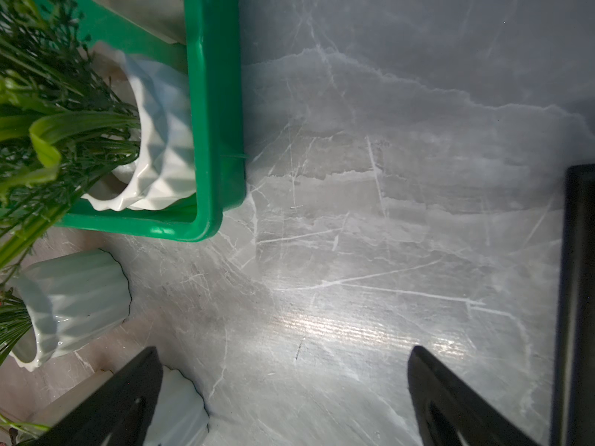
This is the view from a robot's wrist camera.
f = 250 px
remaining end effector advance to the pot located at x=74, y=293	11.8 centimeters
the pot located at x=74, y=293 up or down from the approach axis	down
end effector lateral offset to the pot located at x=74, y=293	left: 20.1 centimeters
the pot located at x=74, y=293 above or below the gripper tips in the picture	above
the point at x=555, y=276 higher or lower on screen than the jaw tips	higher
